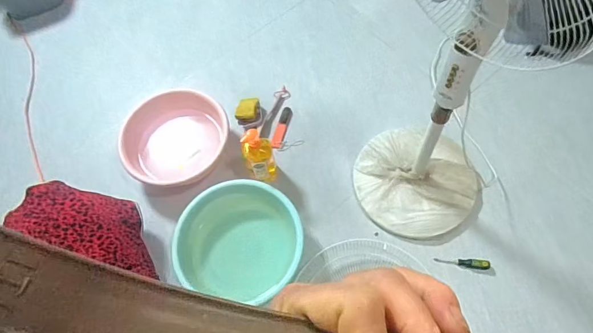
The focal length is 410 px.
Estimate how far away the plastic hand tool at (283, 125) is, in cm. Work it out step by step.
Edge pixels: (288, 107), (274, 148)
True size parallel to the image plane ≈ 16.4 cm
Size in pixels = √((288 - 274)² + (148 - 107)²) = 43 px
Depth = focal length × true size / size in pixels = 410 × 16.4 / 43 = 156.4 cm
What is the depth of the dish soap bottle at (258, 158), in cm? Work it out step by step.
Edge pixels: (248, 129), (269, 181)
True size parallel to the image plane ≈ 18.4 cm
Size in pixels = √((269 - 248)² + (181 - 129)²) = 56 px
Depth = focal length × true size / size in pixels = 410 × 18.4 / 56 = 134.7 cm
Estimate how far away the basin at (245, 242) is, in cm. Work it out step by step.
Edge pixels: (171, 242), (304, 242)
True size parallel to the image plane ≈ 41.3 cm
Size in pixels = 304 - 171 = 133 px
Depth = focal length × true size / size in pixels = 410 × 41.3 / 133 = 127.3 cm
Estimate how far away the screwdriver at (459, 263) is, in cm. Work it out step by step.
Edge pixels: (433, 260), (491, 265)
True size parallel to the image plane ≈ 17.8 cm
Size in pixels = √((491 - 433)² + (265 - 260)²) = 58 px
Depth = focal length × true size / size in pixels = 410 × 17.8 / 58 = 125.8 cm
